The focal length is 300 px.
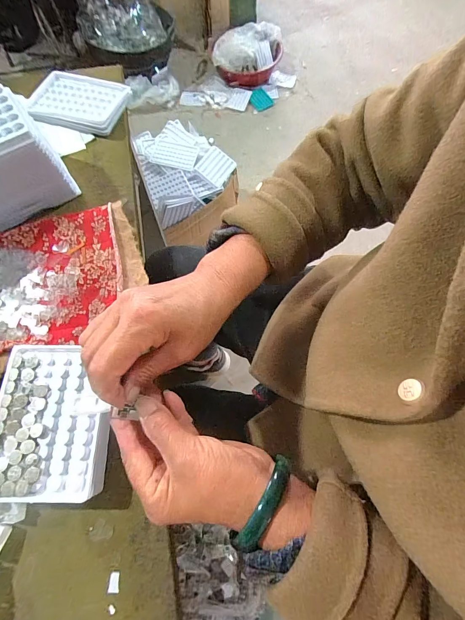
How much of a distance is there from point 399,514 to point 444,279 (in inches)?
5.13

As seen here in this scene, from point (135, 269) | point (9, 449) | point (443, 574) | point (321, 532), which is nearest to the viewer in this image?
point (443, 574)

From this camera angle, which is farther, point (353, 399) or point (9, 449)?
point (9, 449)

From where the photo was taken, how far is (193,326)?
227 mm

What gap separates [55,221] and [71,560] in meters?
0.338

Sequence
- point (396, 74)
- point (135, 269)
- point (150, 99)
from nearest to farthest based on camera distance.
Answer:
point (135, 269), point (150, 99), point (396, 74)

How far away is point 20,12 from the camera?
1.136 metres

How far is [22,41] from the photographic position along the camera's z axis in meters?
1.256

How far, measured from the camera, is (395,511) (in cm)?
16.7

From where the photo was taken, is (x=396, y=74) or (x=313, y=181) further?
(x=396, y=74)

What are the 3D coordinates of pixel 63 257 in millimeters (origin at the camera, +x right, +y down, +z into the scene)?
(-192, -60, 347)

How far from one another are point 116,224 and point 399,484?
0.360 meters

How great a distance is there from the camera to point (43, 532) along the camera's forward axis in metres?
0.263

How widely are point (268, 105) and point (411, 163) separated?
61.44 inches

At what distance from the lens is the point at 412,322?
178 mm

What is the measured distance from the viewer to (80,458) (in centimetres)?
25.8

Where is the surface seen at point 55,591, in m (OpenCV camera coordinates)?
(-0.144, 0.229, 0.248)

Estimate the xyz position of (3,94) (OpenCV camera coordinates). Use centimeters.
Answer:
(-24.1, -22.7, 32.1)

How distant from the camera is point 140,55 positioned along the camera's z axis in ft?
4.518

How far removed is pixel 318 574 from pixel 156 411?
145mm

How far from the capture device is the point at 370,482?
0.181m

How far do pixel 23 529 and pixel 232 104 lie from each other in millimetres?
1705

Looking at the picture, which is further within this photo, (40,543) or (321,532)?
(40,543)
